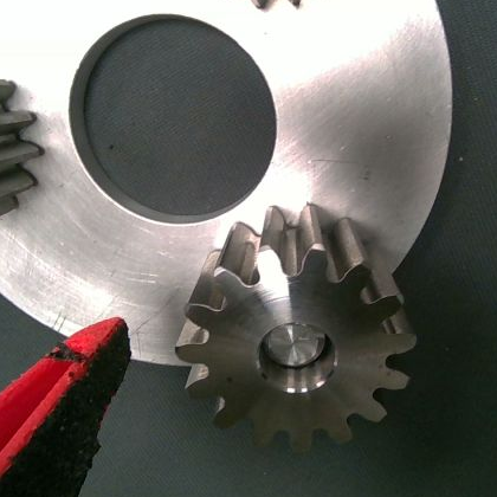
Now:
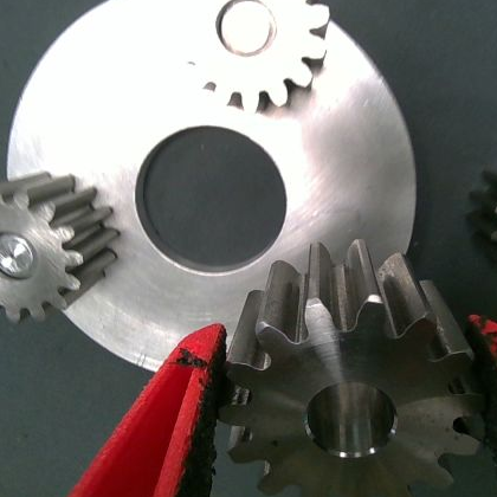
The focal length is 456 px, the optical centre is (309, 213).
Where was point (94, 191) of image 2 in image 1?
[11, 86]
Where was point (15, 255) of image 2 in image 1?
out of view
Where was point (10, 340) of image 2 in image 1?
out of view
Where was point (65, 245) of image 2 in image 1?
out of view
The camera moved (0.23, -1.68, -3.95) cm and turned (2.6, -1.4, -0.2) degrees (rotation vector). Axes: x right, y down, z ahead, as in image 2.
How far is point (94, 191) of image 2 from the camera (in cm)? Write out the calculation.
Match in image 1: (11, 86)
Lens distortion: small
Corrected for the turn = (11, 86) rotated by (-2.6, 1.4, 0.2) degrees = (30, 109)
Disparity in y = 109 - 191 = -82 px
Pixels from centre = 109 - 213 = -104 px
Depth = (focal length * move down - pixels from centre * move ahead) / disparity = (456 * (-1.68) - (-104) * (-3.95)) / (-82) = (-766.08 - 410.8) / (-82) = -1176.88 / (-82) = 14.4 cm
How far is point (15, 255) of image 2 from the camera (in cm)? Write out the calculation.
Match in image 1: out of view, so can't triangulate
Estimated depth ~ 12.6 cm
